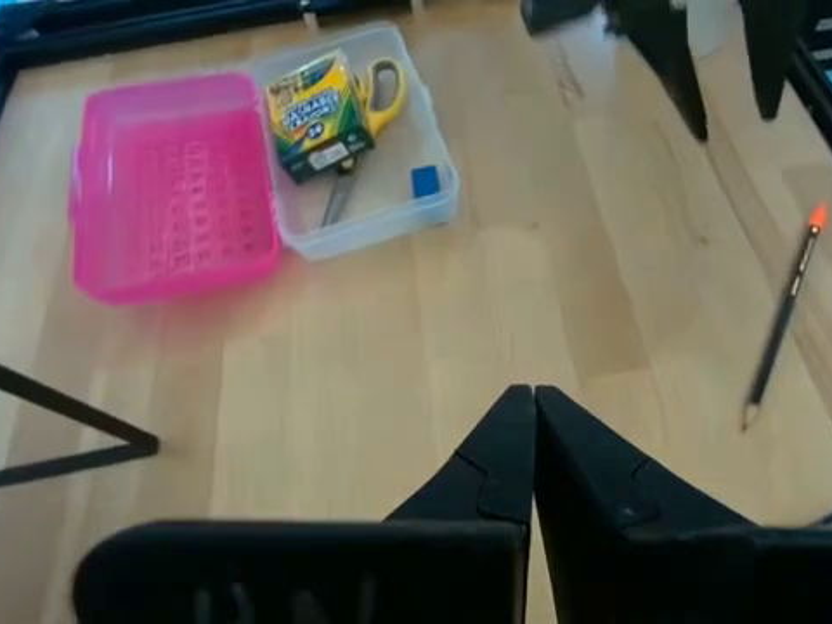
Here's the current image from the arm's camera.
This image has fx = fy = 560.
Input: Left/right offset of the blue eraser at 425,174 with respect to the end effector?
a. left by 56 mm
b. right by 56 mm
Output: a. left by 56 mm
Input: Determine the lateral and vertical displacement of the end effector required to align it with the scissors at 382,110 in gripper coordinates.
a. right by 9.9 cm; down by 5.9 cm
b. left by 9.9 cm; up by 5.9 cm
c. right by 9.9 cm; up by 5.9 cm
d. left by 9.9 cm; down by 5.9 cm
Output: b. left by 9.9 cm; up by 5.9 cm
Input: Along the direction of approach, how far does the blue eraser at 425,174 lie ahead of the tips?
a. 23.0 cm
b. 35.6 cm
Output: b. 35.6 cm
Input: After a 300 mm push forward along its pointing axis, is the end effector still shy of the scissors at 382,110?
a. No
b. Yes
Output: b. Yes
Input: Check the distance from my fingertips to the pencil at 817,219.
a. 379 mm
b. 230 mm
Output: a. 379 mm
